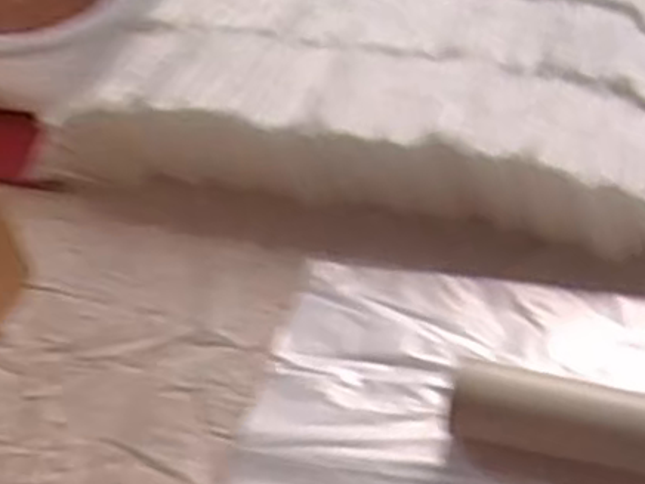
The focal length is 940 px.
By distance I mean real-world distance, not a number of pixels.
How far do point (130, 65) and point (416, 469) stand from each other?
1.061 feet

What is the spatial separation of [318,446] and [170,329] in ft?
0.396

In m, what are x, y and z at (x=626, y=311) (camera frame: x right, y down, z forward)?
(0.170, 0.038, 0.506)

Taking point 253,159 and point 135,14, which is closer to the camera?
point 253,159

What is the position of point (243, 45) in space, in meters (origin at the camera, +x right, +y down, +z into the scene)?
(-0.047, -0.123, 0.627)

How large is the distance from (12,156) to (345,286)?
0.236 metres

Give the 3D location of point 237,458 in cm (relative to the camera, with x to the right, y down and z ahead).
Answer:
(-4.1, 10.6, 47.0)

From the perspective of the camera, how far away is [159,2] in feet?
2.183

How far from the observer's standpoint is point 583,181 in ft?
1.686

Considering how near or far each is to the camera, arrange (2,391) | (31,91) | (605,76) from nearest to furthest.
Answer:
(2,391)
(605,76)
(31,91)

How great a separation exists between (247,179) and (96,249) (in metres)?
0.098

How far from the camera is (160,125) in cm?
59.7

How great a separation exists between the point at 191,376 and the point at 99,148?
0.183 metres

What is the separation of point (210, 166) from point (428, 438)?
23.7cm

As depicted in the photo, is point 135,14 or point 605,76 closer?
point 605,76

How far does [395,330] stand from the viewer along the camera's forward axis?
20.08 inches

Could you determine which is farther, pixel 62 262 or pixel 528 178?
pixel 62 262

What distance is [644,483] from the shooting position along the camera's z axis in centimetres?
42.1

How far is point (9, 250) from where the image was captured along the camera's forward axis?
568 millimetres

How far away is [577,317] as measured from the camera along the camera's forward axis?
0.505 meters

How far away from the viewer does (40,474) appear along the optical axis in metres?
0.479

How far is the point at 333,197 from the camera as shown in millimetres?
601

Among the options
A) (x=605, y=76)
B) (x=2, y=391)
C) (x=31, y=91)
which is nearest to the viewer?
(x=2, y=391)
